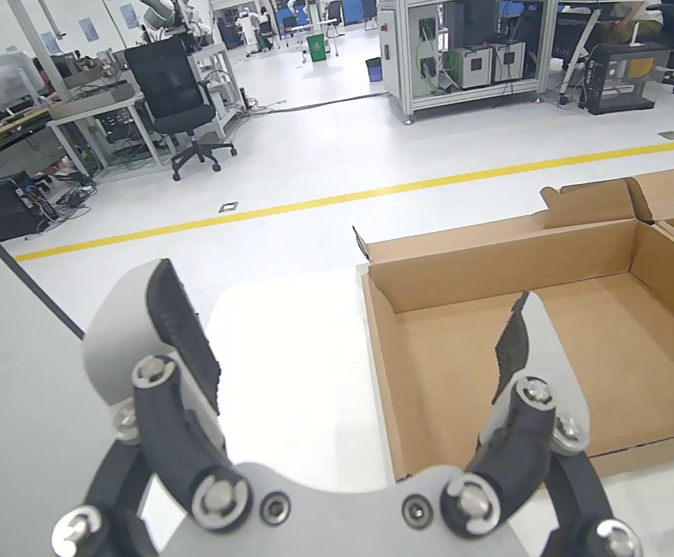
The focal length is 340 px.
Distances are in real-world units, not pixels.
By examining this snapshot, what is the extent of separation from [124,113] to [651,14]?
4.999 m

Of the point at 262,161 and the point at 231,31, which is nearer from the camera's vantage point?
the point at 262,161

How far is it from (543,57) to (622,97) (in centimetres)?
72.9

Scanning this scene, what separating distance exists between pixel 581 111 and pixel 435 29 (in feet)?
4.441

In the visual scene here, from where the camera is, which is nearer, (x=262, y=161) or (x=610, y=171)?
(x=610, y=171)

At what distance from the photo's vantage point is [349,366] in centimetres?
37.6

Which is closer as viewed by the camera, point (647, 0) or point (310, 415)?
point (310, 415)

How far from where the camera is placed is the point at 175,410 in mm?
76

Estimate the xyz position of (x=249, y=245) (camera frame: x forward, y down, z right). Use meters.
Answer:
(1.984, -0.192, -0.517)

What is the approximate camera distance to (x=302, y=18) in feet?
18.158

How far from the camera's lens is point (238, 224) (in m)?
2.196

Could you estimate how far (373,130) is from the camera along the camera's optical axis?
9.783 ft

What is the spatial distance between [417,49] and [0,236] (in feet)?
12.901

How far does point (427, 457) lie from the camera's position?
0.259 m

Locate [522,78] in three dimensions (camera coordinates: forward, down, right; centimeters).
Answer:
(286.7, -179.4, 166.6)

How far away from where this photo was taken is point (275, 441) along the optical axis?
0.325 metres

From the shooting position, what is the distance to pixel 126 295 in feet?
0.310

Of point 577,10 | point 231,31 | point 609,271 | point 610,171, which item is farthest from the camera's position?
point 231,31

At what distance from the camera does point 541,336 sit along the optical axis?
0.323 feet

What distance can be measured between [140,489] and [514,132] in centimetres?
298.4

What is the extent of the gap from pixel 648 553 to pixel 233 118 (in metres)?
4.685

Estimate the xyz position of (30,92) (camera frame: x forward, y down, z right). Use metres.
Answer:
(3.294, -1.933, -3.203)

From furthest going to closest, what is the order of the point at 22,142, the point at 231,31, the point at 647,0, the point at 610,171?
the point at 231,31
the point at 22,142
the point at 647,0
the point at 610,171
